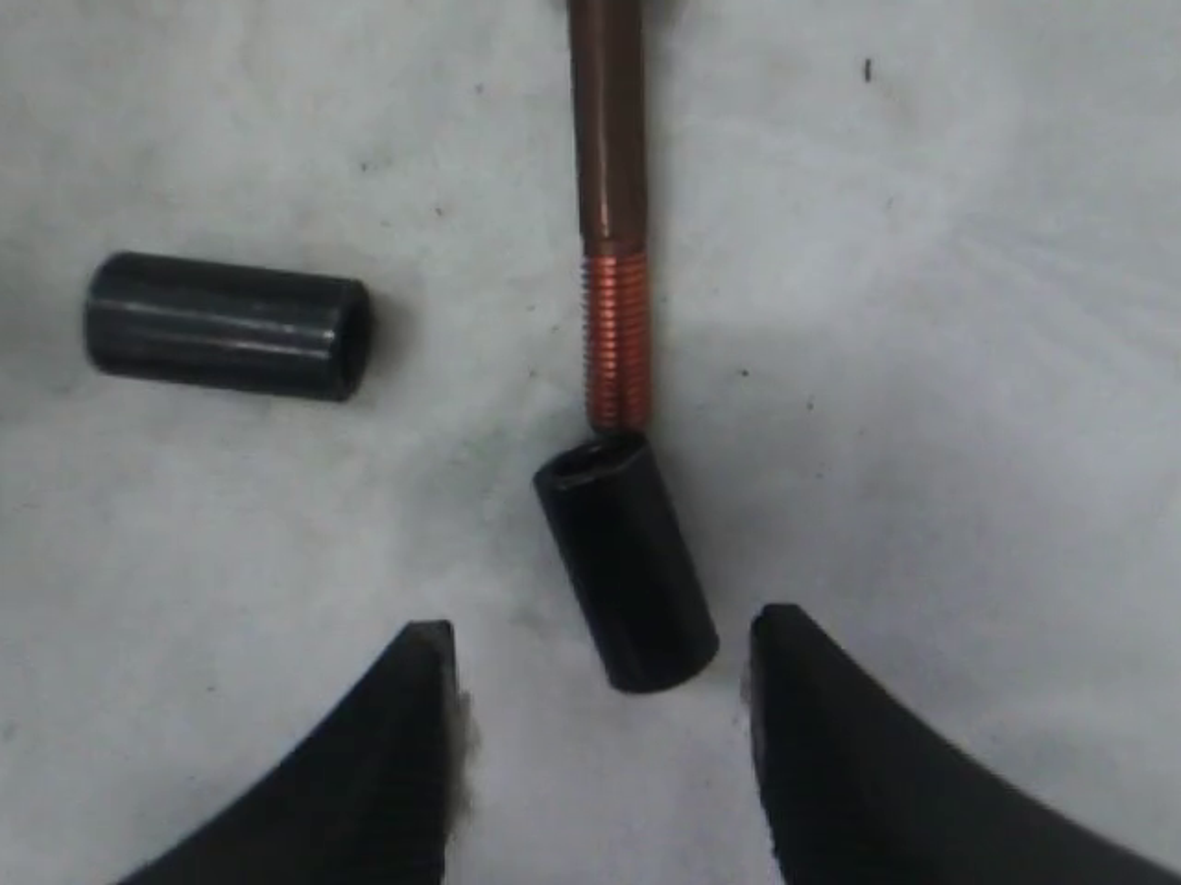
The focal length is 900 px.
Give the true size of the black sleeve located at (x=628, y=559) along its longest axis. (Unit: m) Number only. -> 0.039
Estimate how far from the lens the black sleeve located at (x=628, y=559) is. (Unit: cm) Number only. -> 13.1
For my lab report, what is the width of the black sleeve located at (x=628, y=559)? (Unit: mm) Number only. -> 18
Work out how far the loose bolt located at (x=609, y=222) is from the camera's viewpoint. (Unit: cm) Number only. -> 12.7
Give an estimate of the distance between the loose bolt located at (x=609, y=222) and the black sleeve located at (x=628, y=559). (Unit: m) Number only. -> 0.048
